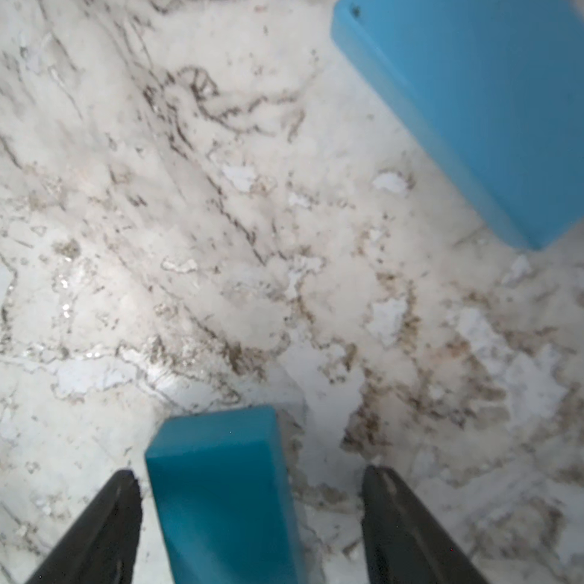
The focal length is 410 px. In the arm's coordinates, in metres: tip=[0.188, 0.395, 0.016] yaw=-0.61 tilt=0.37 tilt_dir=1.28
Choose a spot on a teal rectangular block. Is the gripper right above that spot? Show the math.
Teal rectangular block: at (225, 520)
Spot straight below the gripper: (245, 496)
Gap right in the picture: about -0.003 m
Gap up in the picture: about -0.002 m
Picture right, in the arm's axes = (cos(yaw), sin(yaw)) = (cos(-0.61), sin(-0.61)) = (0.820, -0.573)
Picture up, in the arm's axes = (-sin(yaw), cos(yaw)) = (0.573, 0.820)
Move = gap right * picture right + gap up * picture up = -0.003 * (0.820, -0.573) + (-0.002) * (0.573, 0.820) = (-0.004, 0.000) m
Target = tip + move = (0.188, 0.395) + (-0.004, 0.000) = (0.184, 0.395) m
Length of the move = sqrt((-0.004)^2 + 0.000^2) = 0.004 m
Lined up (within 0.02 m)? 0.004 < 0.02, so yes
